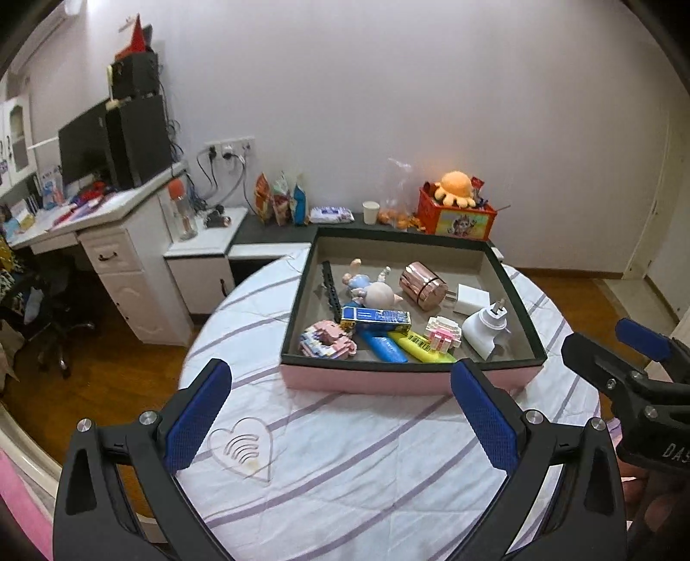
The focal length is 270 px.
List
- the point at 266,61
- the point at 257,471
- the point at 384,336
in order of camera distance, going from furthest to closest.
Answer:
the point at 266,61, the point at 384,336, the point at 257,471

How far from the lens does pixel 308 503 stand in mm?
169

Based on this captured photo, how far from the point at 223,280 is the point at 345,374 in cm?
95.5

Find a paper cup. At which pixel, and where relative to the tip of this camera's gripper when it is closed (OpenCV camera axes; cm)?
[371,211], offset (14.6, -35.9, 101.9)

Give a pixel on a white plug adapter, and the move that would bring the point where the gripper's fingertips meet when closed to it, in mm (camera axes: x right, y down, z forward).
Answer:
(487, 330), offset (172, 18, 138)

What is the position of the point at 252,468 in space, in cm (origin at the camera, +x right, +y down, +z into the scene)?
(-7.8, 16.7, 18.9)

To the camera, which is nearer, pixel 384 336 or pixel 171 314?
pixel 384 336

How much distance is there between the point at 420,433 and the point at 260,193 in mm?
1105

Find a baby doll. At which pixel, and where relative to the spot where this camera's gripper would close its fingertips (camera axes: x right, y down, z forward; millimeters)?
[371, 289], offset (40, -29, 190)

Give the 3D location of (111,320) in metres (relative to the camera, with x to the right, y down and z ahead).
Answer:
(-1.415, 0.227, 1.194)

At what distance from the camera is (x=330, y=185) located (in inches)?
46.66

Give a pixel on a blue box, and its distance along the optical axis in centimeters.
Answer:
(375, 317), 29.4 centimeters

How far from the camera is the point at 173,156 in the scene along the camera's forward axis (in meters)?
1.00

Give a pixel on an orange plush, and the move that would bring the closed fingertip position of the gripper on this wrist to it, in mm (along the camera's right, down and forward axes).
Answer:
(454, 187), offset (497, -450, 880)

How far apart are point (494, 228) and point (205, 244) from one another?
4.933 feet

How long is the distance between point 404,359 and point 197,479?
0.25 m

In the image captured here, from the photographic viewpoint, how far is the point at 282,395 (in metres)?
0.25

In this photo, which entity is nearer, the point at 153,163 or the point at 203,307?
the point at 153,163

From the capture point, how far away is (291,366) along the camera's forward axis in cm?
23.5

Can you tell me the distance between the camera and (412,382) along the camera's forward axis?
23.7 centimetres

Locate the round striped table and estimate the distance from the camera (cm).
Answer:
[345,466], 19.8 cm

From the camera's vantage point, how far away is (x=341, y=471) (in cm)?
19.4

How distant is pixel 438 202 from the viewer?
1.08 m
